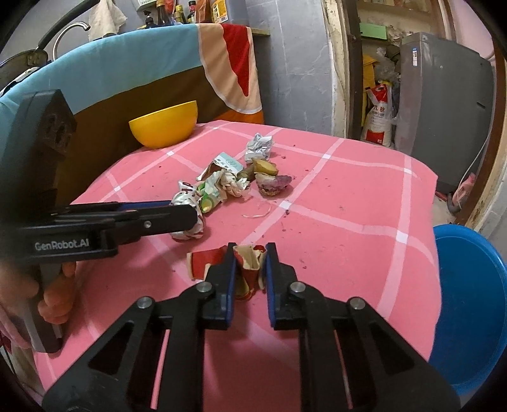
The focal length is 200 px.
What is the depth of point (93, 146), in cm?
25.7
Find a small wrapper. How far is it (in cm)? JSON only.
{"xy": [259, 146], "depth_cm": 23.9}
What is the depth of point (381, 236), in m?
0.112
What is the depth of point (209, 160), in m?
0.259
